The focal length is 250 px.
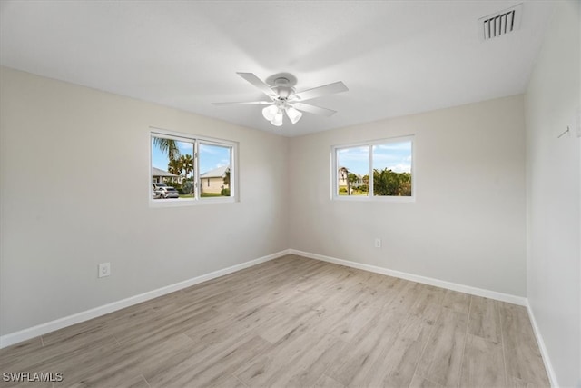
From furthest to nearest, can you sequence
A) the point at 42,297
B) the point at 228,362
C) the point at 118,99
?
the point at 118,99, the point at 42,297, the point at 228,362

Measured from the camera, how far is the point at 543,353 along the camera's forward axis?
1.82 metres

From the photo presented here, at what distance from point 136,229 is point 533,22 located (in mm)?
3787

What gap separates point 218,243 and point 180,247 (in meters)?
0.56

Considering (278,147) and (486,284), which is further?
(278,147)

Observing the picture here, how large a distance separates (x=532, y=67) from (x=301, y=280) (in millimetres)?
3254

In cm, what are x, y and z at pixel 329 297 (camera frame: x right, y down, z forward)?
(46, 121, 289)

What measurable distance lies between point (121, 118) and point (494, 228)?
4.33 metres

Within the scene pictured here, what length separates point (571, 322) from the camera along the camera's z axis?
128 centimetres

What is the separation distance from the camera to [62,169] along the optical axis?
2.29m

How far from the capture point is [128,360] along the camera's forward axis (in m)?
1.85

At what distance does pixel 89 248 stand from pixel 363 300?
9.61 ft

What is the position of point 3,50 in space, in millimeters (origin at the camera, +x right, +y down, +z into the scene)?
(-2112, -1054, 1812)

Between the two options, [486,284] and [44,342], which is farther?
[486,284]

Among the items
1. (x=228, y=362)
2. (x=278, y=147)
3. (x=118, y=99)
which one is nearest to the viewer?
(x=228, y=362)

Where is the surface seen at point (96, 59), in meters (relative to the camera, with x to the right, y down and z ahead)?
(-1.53, -1.06, 1.95)

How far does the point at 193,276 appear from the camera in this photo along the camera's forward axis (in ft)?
10.8

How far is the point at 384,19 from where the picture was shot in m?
1.50

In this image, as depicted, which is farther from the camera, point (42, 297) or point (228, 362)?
point (42, 297)

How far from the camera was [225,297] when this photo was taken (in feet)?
9.46

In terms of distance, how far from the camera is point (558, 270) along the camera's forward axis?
1485 mm

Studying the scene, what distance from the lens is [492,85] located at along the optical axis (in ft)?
8.04

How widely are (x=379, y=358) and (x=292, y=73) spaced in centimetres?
240
